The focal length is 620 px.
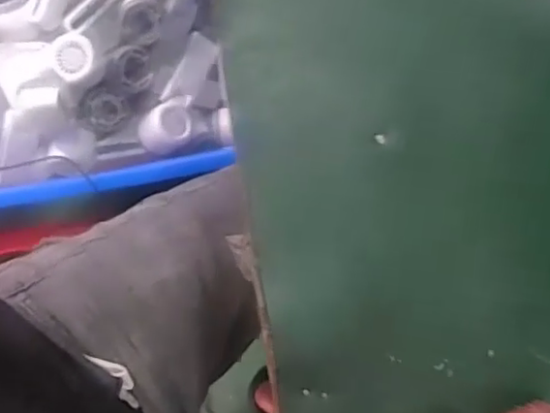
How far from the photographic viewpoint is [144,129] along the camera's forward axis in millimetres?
762

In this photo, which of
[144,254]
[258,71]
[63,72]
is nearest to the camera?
[258,71]

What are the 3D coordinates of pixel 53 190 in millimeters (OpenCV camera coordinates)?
(-248, -17, 672)

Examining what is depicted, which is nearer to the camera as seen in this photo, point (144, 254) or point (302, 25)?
point (302, 25)

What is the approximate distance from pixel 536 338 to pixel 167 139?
0.48 meters

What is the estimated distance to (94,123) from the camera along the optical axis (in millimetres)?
771

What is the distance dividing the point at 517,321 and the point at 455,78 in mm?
166

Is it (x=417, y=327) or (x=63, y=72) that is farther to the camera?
(x=63, y=72)

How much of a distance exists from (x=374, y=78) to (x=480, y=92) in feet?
0.21

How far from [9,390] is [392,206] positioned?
280 mm

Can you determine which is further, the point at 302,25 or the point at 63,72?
the point at 63,72

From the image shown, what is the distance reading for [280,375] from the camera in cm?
40.1

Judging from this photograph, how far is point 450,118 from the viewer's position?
399 millimetres

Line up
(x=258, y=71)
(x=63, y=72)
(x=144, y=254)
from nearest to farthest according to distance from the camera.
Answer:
(x=258, y=71) < (x=144, y=254) < (x=63, y=72)

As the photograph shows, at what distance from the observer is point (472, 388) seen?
43.3 cm

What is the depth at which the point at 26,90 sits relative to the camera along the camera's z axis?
2.076ft

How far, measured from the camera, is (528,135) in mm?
408

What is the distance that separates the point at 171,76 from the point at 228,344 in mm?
378

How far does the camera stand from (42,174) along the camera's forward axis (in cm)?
75.1

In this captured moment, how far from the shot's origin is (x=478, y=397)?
43.7 cm

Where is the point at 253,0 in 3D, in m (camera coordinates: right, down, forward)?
(-0.015, -0.126, 0.387)

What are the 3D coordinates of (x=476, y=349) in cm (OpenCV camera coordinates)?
(13.3, 9.7, 42.7)

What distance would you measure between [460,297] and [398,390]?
0.242ft
